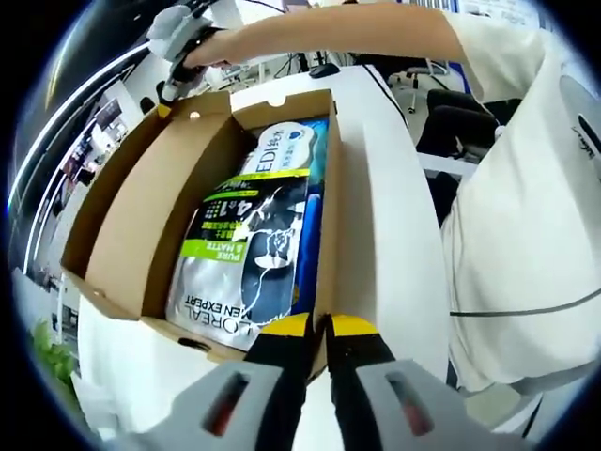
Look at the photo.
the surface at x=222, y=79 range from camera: 2924 millimetres
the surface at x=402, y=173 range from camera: 232 millimetres
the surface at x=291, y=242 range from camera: 146 millimetres
